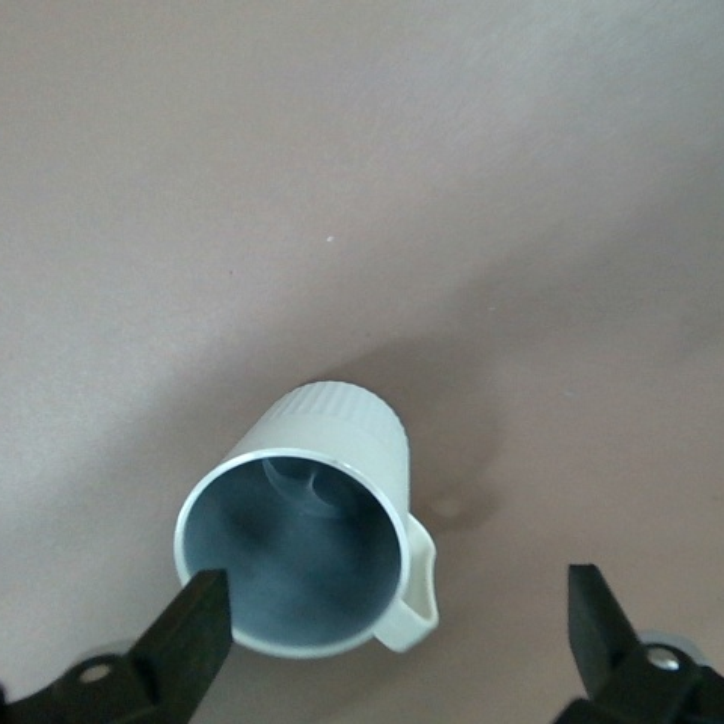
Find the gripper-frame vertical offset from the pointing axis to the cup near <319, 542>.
down 2.5 cm
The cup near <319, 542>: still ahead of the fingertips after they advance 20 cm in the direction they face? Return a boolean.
false
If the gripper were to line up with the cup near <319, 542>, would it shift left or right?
left
